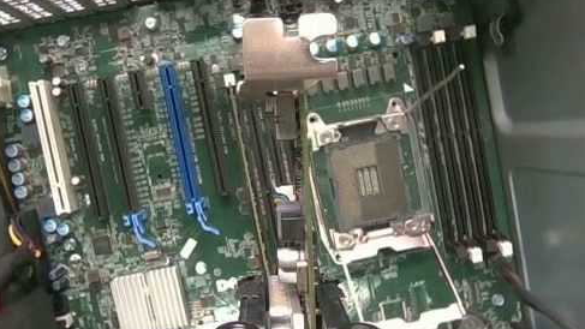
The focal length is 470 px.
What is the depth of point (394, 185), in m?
0.317
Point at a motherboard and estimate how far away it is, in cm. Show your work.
Pixel: (167, 186)
Edge pixels: (42, 218), (490, 129)
Size in the image = √((490 − 42)² + (218 − 129)²) = 457 px
True size ≈ 30.5 cm
Distance from the camera = focal length × true size ÷ size in the image = 470 × 30.5 ÷ 457 = 31.4 cm
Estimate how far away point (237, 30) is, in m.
0.308
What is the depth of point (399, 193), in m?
0.317
